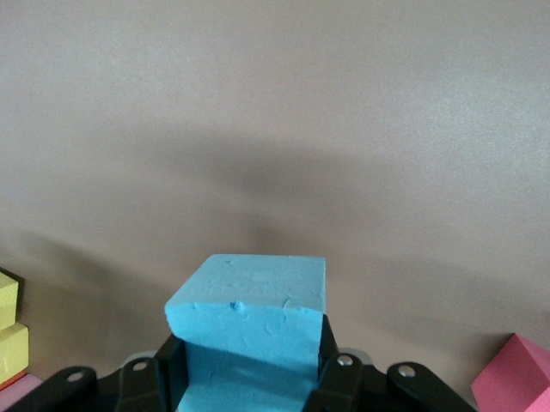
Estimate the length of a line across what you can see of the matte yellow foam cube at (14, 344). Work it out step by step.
Real span: about 6.2 cm
Endpoints: (14, 324), (14, 374)
Span in the image = 374 - 324 = 50 px
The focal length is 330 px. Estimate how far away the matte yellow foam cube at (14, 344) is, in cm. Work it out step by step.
Distance from the camera = focal length * real span / span in the image = 330 * 6.2 / 50 = 40.9 cm
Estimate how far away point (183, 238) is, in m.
0.326
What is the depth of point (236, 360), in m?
0.124
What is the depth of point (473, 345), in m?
0.271
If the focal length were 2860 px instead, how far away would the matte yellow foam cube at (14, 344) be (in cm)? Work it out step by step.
Distance from the camera = focal length * real span / span in the image = 2860 * 6.2 / 50 = 354.6 cm
